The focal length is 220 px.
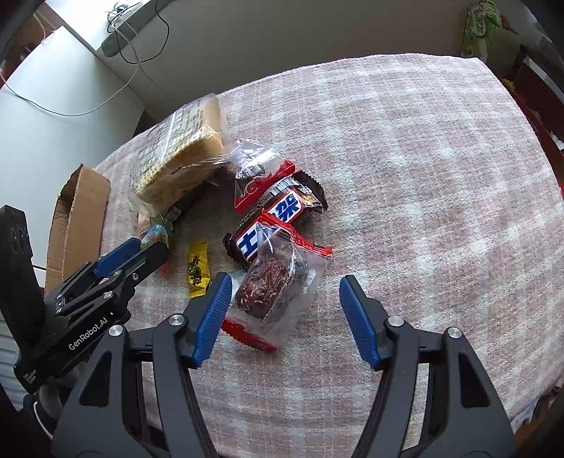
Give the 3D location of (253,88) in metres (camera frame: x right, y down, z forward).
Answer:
(-0.035, -0.156, 0.215)

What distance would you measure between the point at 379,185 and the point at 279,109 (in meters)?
0.122

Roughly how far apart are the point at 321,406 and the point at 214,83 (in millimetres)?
754

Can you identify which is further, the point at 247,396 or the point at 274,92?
the point at 274,92

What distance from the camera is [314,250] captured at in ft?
0.435

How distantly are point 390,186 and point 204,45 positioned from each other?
0.612 metres

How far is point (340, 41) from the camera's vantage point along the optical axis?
1.421 feet

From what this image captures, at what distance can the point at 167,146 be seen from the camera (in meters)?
0.137

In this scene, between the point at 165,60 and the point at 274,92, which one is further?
the point at 165,60

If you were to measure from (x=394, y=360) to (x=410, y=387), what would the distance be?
0.013m

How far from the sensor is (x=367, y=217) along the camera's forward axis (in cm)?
13.9

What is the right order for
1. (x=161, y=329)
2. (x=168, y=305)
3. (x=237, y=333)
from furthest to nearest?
1. (x=168, y=305)
2. (x=237, y=333)
3. (x=161, y=329)

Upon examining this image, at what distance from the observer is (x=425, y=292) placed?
11.1 cm

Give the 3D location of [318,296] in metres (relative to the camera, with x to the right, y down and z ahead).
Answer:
(0.022, 0.048, 0.134)

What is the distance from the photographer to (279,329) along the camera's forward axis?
120 millimetres

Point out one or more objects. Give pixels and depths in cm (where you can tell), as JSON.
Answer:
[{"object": "clear-wrapped chocolate cake", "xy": [271, 282]}, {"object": "box", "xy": [78, 218]}, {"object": "yellow sachet", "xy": [197, 268], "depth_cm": 15.7}, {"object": "chocolate bar", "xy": [285, 206], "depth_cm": 14.0}, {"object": "bread", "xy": [180, 155], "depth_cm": 12.7}, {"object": "red packet", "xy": [261, 183], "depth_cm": 14.4}]

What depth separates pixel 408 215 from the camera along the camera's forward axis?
130mm

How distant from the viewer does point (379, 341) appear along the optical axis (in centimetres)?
6.5
